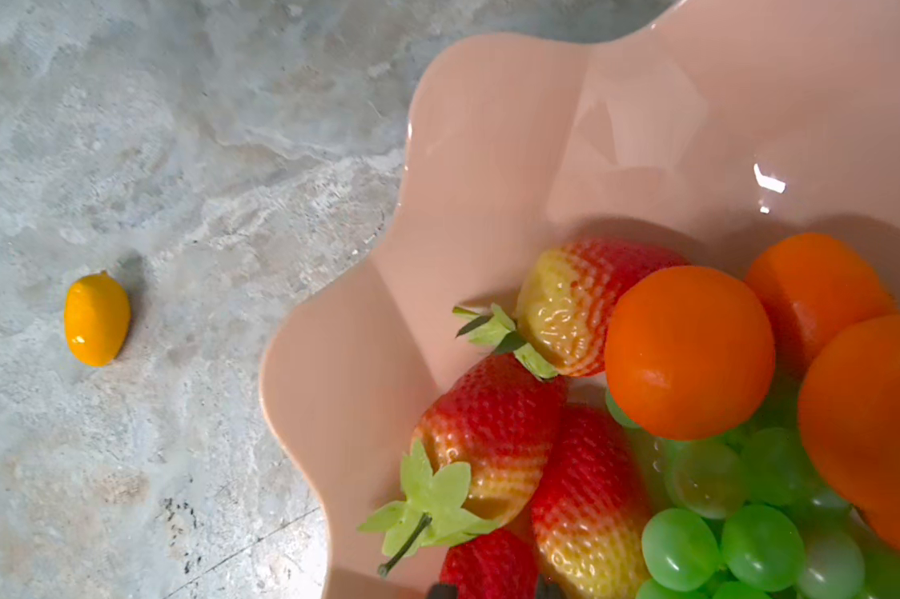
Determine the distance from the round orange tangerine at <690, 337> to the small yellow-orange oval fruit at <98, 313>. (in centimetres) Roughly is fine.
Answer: 25 cm
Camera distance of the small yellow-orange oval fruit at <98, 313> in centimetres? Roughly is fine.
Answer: 24 cm
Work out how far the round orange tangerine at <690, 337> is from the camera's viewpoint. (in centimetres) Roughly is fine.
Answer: 14 cm
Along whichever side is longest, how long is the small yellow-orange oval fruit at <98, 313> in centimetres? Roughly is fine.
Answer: 4 cm
